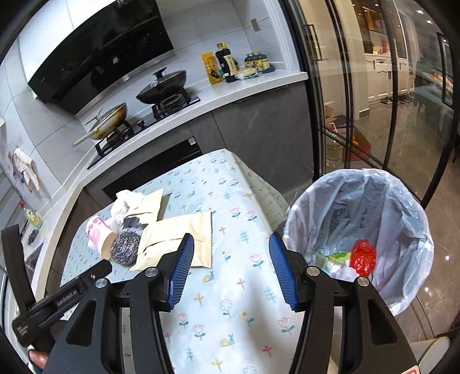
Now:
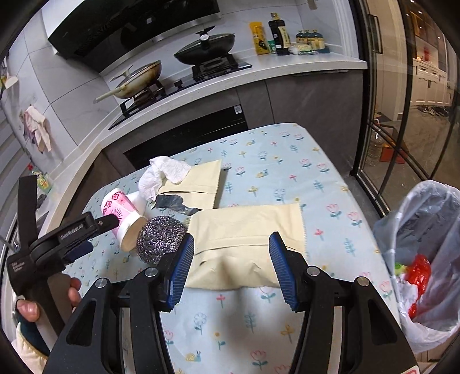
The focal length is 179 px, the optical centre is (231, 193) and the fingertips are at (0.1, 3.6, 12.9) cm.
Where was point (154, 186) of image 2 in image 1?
[121, 212]
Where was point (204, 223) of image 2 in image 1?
[149, 232]
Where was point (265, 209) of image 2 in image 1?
[184, 217]
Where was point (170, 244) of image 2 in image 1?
[129, 247]
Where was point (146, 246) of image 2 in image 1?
[116, 250]
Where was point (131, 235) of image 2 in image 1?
[107, 246]
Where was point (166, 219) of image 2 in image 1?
[128, 232]
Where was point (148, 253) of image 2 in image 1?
[116, 255]
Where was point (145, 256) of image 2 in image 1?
[115, 257]
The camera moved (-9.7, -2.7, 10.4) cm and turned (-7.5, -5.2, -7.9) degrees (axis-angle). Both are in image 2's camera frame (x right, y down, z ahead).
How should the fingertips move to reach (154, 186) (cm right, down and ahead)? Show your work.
In image 1: (121, 212)
Lens distortion: too large to triangulate
Depth by eye ~ 29.3 cm
Right of the camera ~ -13.5 cm
Down from the camera ~ -1.3 cm
From the fingertips = (right, down, depth) - fingertips = (-13.5, -1.3, 29.3) - (0.1, 3.6, 12.9) = (-13.6, -4.9, 16.4) cm
Between the fingers? no
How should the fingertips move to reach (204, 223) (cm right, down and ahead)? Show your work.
In image 1: (149, 232)
Lens distortion: too large to triangulate
Depth by eye ~ 21.9 cm
Right of the camera = (x - centre x) * depth / focal length = (204 - 231) * 21.9 / 179 = -3.3 cm
Down from the camera = (y - centre y) * depth / focal length = (223 - 193) * 21.9 / 179 = 3.7 cm
From the fingertips = (right, down, depth) - fingertips = (-3.3, 3.7, 21.9) - (0.1, 3.6, 12.9) = (-3.4, 0.1, 9.0) cm
Between the fingers? no
